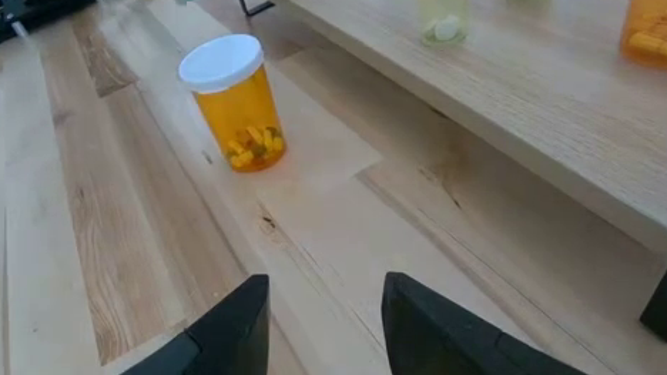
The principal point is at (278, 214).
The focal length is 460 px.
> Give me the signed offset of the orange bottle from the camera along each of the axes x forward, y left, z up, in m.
[0.246, 0.025, 0.059]
